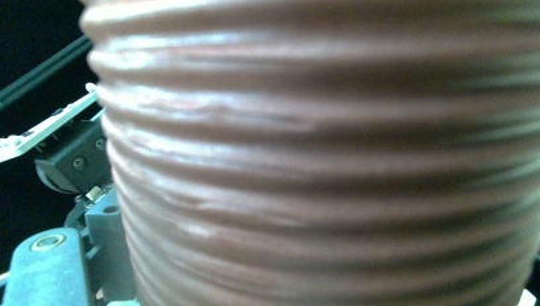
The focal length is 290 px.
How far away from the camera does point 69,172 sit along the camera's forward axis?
0.590 ft

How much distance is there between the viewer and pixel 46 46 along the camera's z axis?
38.49 inches

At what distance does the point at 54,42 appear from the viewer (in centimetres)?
99.2

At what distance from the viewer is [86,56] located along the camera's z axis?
1044 millimetres
